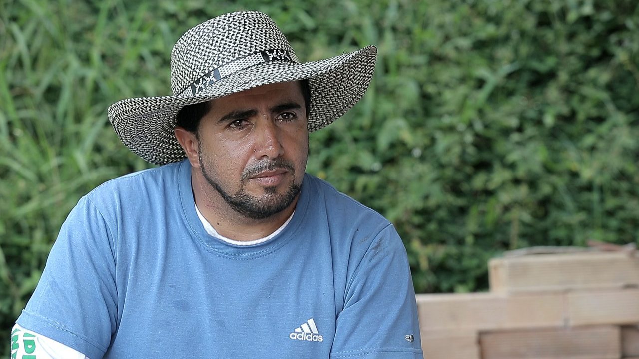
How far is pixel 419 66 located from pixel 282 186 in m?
4.78

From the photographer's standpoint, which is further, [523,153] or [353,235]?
[523,153]

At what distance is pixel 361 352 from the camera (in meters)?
4.26

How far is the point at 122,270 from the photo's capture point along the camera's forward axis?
434cm

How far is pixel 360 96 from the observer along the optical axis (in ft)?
16.7

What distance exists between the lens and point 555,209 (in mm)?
8687

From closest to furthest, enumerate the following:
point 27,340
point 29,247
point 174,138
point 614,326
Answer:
point 27,340, point 174,138, point 614,326, point 29,247

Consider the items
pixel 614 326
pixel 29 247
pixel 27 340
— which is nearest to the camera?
pixel 27 340

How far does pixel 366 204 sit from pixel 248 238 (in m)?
3.84

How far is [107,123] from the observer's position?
347 inches

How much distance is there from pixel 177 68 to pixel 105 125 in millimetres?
4167

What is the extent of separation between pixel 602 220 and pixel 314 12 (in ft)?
7.22

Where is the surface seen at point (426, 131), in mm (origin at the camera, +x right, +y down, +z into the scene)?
(591, -264, 8703)

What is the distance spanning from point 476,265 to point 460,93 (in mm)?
1036

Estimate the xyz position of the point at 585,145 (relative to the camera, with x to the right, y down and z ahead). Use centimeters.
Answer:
(149, -19, 880)

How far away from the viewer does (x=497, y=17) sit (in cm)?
929

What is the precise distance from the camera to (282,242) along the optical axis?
4.59 meters

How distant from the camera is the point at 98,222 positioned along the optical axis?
14.5 ft

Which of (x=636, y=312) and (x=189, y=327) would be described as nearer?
(x=189, y=327)

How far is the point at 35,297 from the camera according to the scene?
13.6 feet

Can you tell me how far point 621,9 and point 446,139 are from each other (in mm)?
1518

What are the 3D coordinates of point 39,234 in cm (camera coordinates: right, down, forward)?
(-137, 27, 770)

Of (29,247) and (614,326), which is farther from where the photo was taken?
(29,247)
